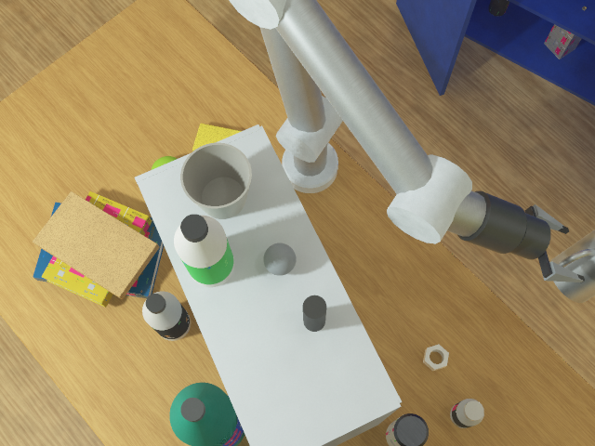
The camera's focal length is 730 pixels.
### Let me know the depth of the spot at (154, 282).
Maybe 132.9cm.

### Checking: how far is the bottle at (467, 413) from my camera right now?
Looks like 115.3cm.

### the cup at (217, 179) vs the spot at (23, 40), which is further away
The spot at (23, 40) is further away.

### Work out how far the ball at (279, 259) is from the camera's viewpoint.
Maybe 93.8cm.

